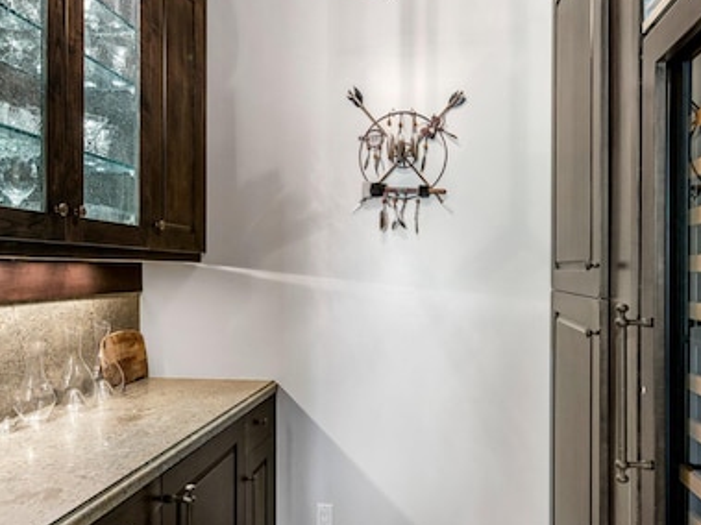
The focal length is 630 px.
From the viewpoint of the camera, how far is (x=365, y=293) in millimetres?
2690

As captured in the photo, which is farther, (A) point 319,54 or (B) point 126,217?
(A) point 319,54

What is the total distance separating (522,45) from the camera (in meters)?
2.59

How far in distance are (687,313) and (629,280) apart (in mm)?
243

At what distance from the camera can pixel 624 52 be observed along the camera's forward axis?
1.50 meters

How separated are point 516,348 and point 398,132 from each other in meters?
1.03

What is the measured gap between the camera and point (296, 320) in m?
2.74

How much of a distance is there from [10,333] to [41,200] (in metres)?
0.66

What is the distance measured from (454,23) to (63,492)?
2.24 m

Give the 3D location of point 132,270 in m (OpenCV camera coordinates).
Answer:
(-0.95, 0.04, 2.76)

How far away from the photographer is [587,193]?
1.86 meters

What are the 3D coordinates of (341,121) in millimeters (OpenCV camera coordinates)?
(-37, -607, 2716)

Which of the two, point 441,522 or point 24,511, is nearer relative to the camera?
point 24,511

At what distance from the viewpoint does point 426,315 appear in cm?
264

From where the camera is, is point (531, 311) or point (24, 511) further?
point (531, 311)

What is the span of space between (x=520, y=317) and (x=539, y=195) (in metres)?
0.51

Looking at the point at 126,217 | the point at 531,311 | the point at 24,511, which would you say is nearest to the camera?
the point at 24,511

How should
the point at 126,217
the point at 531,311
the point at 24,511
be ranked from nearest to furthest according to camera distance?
the point at 24,511 → the point at 126,217 → the point at 531,311

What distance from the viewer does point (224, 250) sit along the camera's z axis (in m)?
2.80

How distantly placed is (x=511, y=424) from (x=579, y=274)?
890 mm

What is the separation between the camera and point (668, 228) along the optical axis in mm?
1243

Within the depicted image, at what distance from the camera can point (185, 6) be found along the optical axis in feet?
8.45

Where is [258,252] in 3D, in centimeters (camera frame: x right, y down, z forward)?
(-40, -4, 277)
